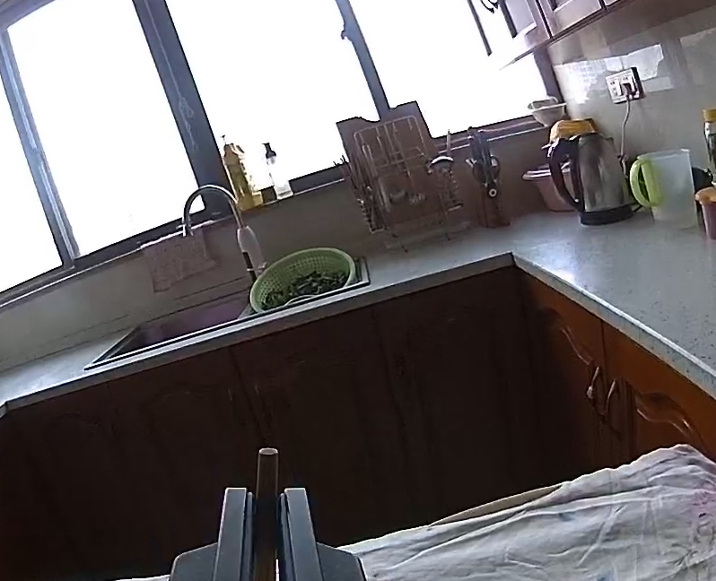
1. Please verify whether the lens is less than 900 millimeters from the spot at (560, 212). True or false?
False.
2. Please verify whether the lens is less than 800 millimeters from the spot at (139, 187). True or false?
False.
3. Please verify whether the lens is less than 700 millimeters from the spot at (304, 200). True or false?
False.
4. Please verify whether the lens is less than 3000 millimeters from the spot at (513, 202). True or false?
True.
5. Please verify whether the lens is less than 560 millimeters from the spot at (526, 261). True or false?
False.
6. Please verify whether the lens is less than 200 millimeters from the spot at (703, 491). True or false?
False.
